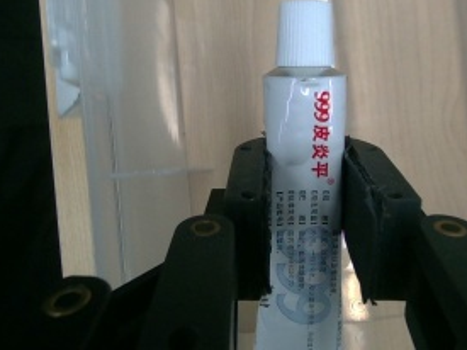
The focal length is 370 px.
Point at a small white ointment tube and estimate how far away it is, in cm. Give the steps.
Location: (304, 85)
Edges: (272, 173), (340, 175)
Apparent span = √((340 − 272)² + (175 − 173)²) = 68 px
True span ≈ 1.7 cm
Distance = focal length × true span ÷ apparent span = 370 × 1.7 ÷ 68 = 9.2 cm
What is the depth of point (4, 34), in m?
0.220
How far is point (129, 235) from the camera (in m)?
0.211
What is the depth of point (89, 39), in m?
0.219
